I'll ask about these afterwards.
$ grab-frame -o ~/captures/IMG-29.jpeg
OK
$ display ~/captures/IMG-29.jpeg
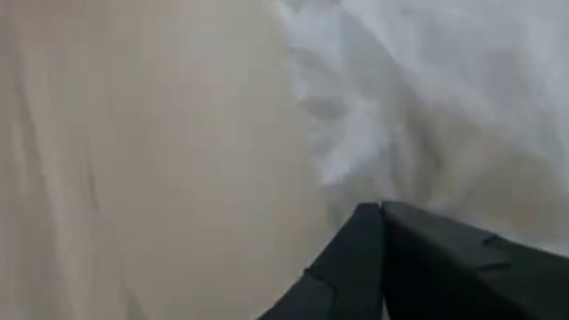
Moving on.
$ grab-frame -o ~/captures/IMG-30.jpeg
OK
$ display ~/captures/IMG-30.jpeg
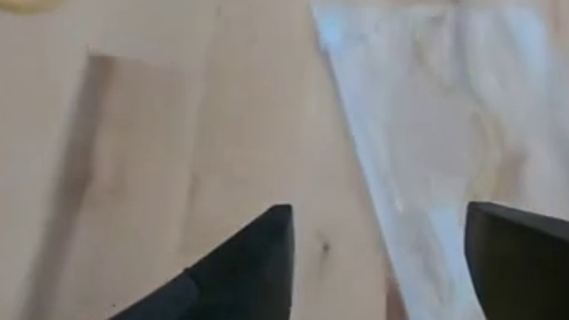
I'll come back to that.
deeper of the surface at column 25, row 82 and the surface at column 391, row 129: The surface at column 391, row 129.
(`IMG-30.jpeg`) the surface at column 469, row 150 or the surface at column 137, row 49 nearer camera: The surface at column 137, row 49.
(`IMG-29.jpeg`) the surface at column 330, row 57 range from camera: 4.4 inches.
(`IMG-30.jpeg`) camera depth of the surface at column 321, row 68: 9.5 inches.
